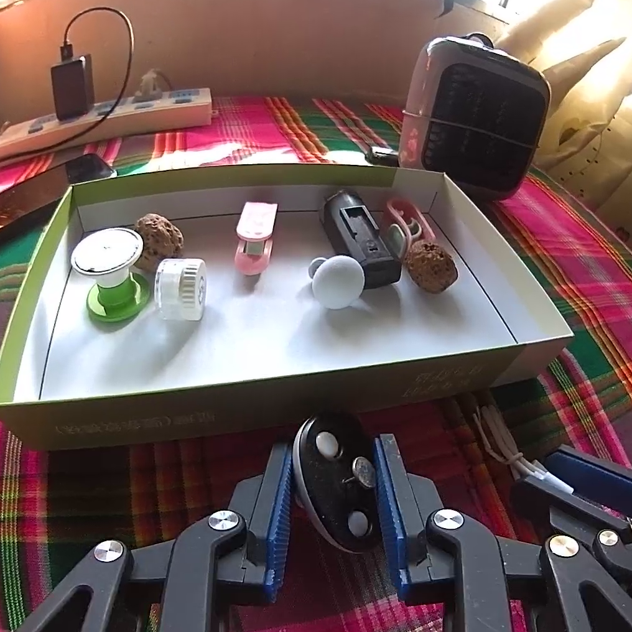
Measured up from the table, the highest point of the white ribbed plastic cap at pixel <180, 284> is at 0.029 metres.
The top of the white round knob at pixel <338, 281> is 0.026 metres above the table.
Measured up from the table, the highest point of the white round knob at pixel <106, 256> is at 0.035 metres.
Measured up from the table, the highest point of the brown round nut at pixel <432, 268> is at 0.026 metres.
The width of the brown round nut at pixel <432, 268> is 0.028 metres.
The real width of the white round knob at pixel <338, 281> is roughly 0.026 metres.
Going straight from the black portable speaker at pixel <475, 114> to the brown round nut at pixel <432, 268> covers 0.157 metres.
